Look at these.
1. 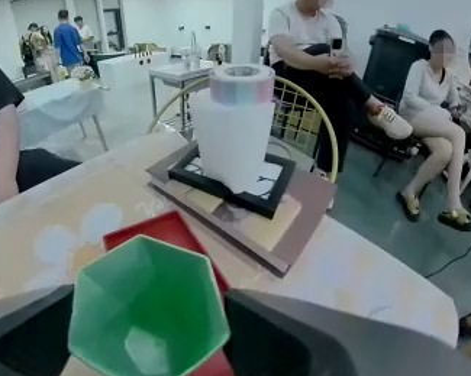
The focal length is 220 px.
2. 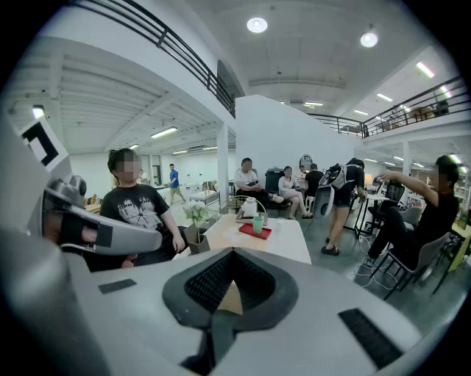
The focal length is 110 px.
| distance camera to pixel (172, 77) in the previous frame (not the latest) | 5.2 ft. |
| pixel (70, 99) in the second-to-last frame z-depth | 4.1 ft. |
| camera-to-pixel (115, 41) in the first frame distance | 13.5 ft. |
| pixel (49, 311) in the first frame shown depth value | 0.2 ft. |
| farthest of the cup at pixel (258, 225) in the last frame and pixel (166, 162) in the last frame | Pixel (166, 162) in the last frame. |
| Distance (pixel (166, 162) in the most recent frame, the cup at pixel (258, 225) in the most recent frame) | 19.8 ft. |
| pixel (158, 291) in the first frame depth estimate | 0.4 ft. |
